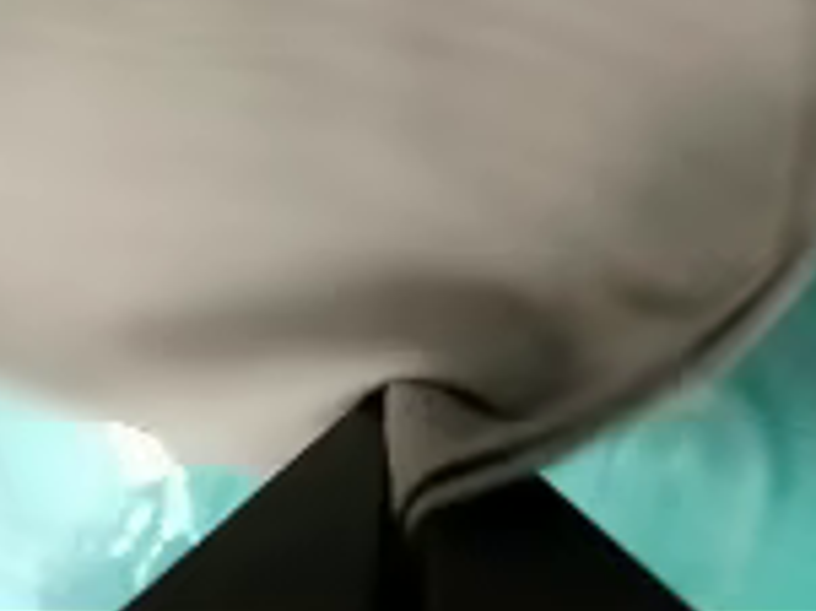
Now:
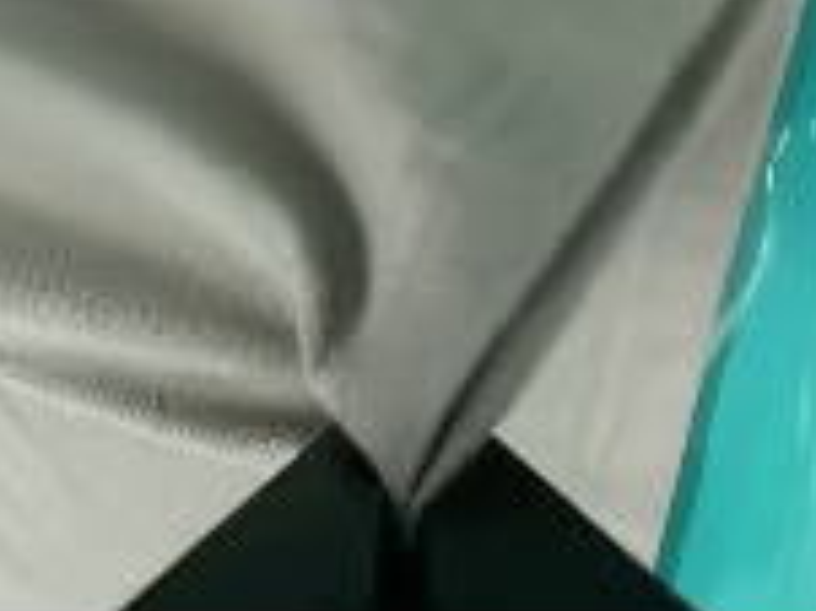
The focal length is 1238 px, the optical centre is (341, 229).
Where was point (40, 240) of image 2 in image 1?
out of view
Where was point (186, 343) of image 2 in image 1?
out of view
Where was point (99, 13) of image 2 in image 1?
out of view
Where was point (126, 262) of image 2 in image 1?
out of view
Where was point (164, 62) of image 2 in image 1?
out of view
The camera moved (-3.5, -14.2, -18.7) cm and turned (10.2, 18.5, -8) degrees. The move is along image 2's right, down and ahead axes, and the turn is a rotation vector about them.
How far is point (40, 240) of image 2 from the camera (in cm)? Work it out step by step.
In image 1: out of view, so can't triangulate
Estimated depth ≈ 27.9 cm
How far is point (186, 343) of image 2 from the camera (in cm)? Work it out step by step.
In image 1: out of view, so can't triangulate
Estimated depth ≈ 27.4 cm
